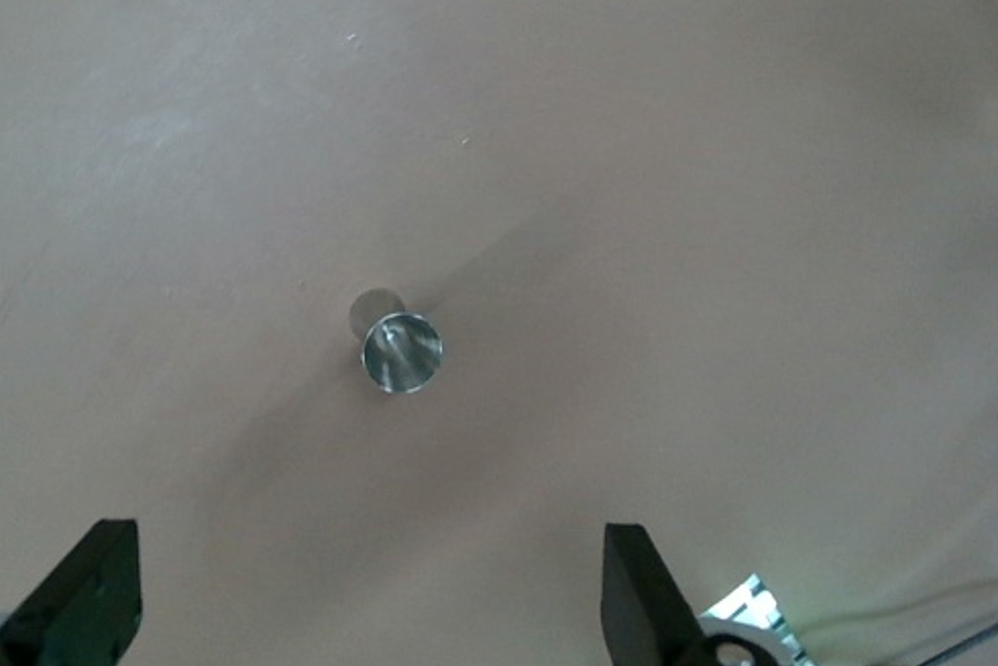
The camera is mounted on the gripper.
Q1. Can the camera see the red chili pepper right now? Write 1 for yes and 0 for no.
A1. 0

